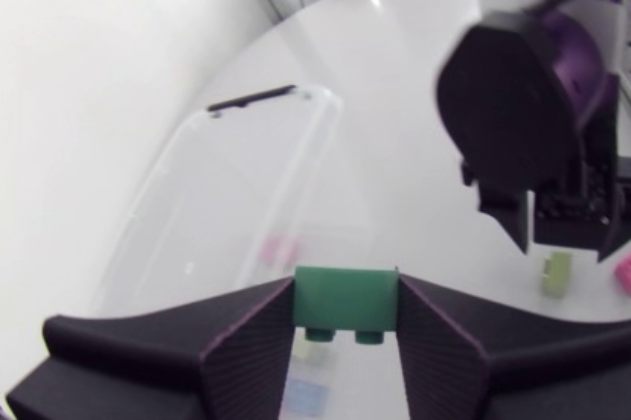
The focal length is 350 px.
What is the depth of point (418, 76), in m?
0.494
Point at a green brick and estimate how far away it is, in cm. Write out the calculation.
Position in the image: (346, 299)
Edges: (344, 330), (347, 270)
Span in pixels = sqrt((347 - 344)^2 + (330 - 270)^2) = 60 px
True span ≈ 1.8 cm
Depth = focal length * true span / span in pixels = 350 * 1.8 / 60 = 10.5 cm
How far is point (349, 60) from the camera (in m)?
0.603
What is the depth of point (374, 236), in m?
0.369
